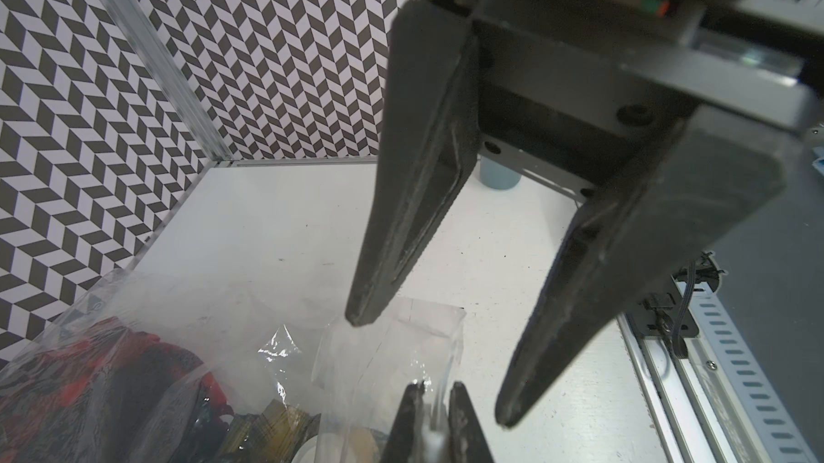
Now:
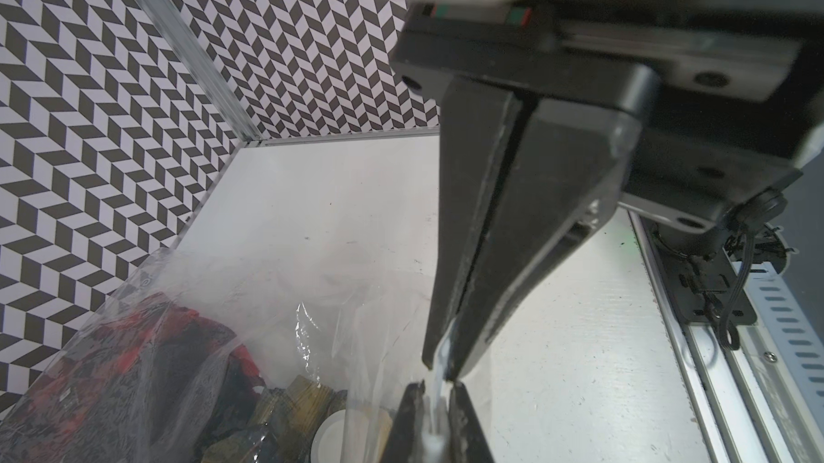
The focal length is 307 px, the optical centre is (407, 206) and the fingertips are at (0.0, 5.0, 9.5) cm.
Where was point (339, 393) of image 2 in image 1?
[316, 417]
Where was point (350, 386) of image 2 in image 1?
[328, 409]
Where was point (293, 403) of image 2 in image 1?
[269, 428]
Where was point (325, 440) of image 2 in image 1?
out of view
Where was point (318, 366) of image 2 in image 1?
[296, 392]
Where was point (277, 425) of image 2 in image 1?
[253, 450]
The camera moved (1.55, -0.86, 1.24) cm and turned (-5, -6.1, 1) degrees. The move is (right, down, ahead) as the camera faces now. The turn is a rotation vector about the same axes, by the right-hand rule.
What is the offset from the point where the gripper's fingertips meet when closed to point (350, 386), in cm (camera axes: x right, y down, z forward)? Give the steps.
Match in image 1: (328, 409)
Lens distortion: small
With the camera's turn undone = (328, 409) rotated by (5, 6.1, -1) degrees = (368, 370)
Shift in x = 368 - 350 = 18 px
Pixels from centre = 368 - 407 = -39 px
Depth = (focal length * move right - pixels from centre * move ahead) / shift = (307 * 1.55 - (-39) * 1.24) / 18 = (475.85 - (-48.36)) / 18 = 524.21 / 18 = 29.1 cm
Right of the camera: about -5.5 cm
Down from the camera: about 16.0 cm
Offset = (right, down, depth) - fingertips = (-5.5, 16.0, 29.1) - (0.0, 5.0, 9.5) = (-5.5, 11.0, 19.6) cm
Between the fingers? no
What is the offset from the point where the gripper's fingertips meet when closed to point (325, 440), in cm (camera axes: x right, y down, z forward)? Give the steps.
Match in image 1: out of view, so can't triangulate
Depth: about 25.9 cm
Right of the camera: about -7.1 cm
Down from the camera: about 18.6 cm
Offset = (right, down, depth) - fingertips = (-7.1, 18.6, 25.9) - (0.0, 5.0, 9.5) = (-7.1, 13.6, 16.4) cm
Between the fingers? no
